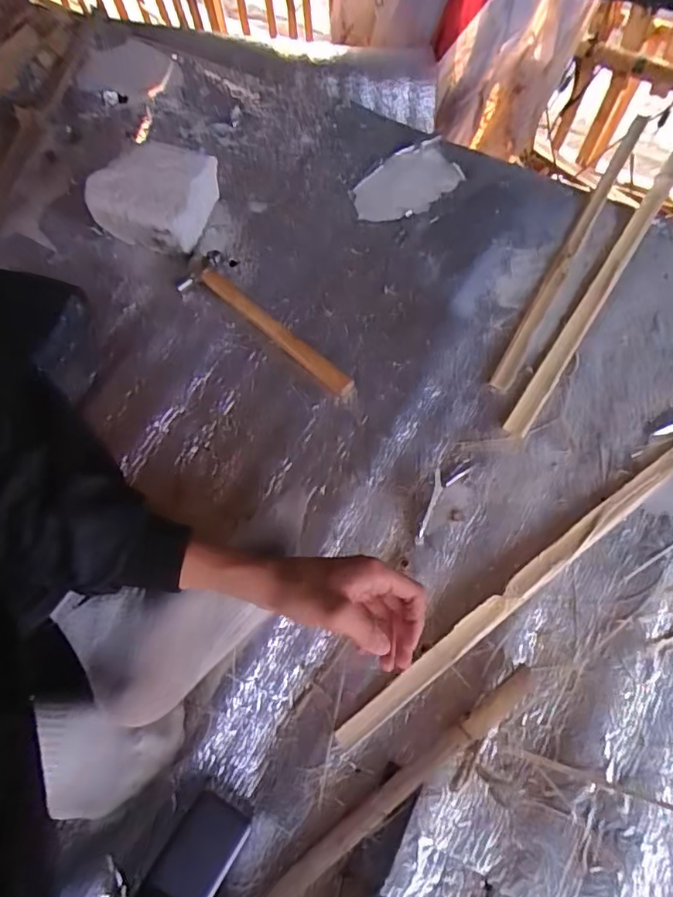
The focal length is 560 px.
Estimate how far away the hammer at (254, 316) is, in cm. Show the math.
Opposite edges: (187, 272), (354, 384)
Physical span across the view ≈ 24.6 cm
Span in pixels = √((354 − 187)² + (384 − 272)²) = 201 px
Depth = focal length × physical span / span in pixels = 560 × 24.6 / 201 = 68.5 cm
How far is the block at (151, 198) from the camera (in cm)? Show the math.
Opposite edges: (84, 198), (219, 198)
Physical span across the view ≈ 17.3 cm
Span in pixels = 219 − 84 = 135 px
Depth = focal length × physical span / span in pixels = 560 × 17.3 / 135 = 71.8 cm
